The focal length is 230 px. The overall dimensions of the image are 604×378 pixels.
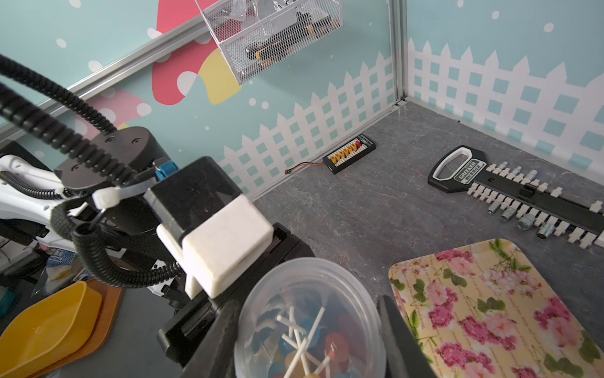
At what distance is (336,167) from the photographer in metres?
0.666

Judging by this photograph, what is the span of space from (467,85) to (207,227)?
751 mm

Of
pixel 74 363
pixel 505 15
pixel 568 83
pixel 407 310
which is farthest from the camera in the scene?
pixel 74 363

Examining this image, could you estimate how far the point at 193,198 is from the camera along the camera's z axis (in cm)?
9.4

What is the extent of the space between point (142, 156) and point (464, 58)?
72.7 cm

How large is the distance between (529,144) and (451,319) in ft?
1.467

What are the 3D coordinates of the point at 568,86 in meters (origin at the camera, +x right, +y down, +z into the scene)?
(0.499, -0.179, 0.437)

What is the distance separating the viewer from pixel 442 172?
54.4 centimetres

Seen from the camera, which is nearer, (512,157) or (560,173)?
(560,173)

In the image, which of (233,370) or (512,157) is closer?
(233,370)

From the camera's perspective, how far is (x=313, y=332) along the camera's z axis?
0.086 meters

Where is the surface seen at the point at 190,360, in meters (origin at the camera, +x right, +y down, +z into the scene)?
(-0.032, 0.045, 0.066)

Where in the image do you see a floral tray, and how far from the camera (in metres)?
(511,328), 0.343 metres

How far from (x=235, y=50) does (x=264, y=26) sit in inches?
2.58

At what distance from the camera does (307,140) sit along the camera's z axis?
2.597ft

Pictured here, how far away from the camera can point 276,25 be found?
433 millimetres

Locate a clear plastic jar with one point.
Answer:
(310, 331)

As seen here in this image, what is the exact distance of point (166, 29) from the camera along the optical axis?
0.490 metres

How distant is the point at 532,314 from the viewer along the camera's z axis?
1.132 feet
